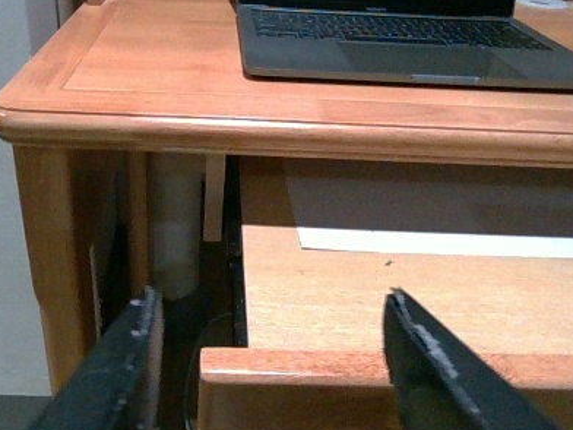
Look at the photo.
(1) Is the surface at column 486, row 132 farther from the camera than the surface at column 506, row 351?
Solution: yes
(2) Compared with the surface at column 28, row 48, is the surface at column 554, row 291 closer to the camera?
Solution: yes
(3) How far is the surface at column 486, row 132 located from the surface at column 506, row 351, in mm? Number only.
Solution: 140
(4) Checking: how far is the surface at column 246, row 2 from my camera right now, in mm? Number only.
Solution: 613
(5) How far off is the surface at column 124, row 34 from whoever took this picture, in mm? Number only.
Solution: 518
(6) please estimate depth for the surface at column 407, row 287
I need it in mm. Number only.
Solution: 373
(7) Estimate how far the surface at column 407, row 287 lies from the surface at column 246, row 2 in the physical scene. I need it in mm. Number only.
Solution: 381
